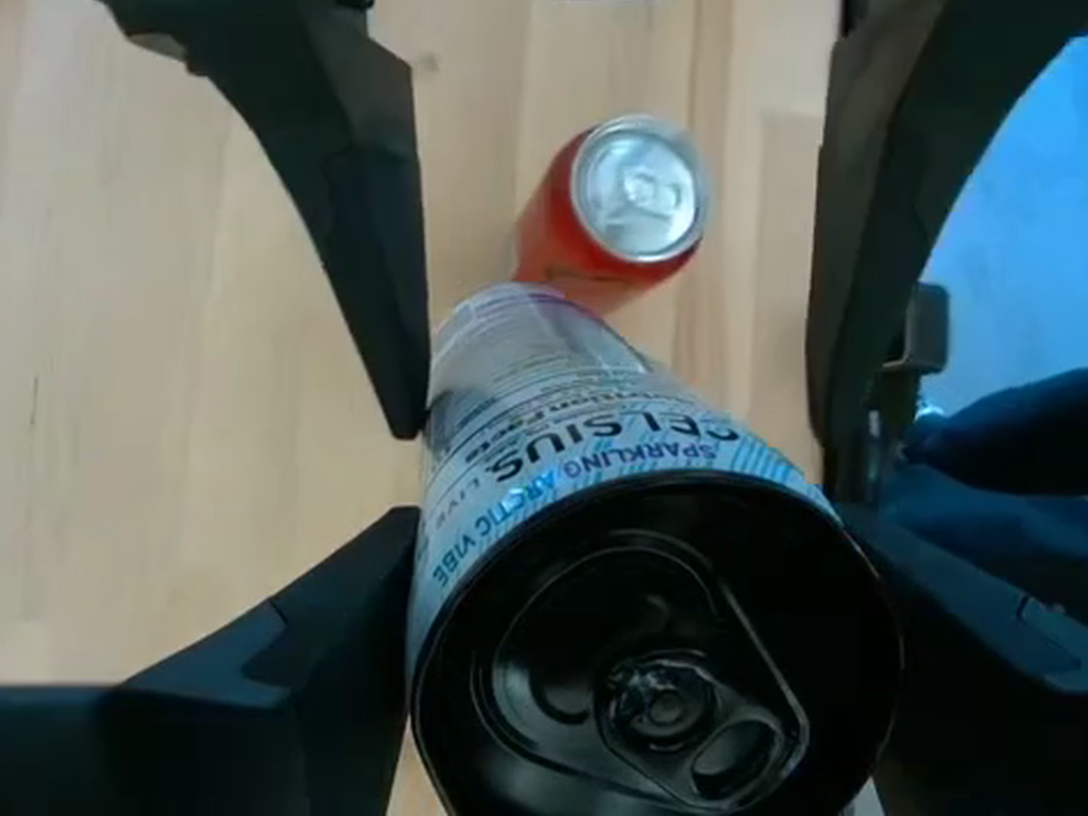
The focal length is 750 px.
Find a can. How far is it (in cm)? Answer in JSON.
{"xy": [653, 651], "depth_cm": 7.5}
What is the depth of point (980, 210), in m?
1.430
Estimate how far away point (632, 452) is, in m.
0.076
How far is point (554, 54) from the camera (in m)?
0.398
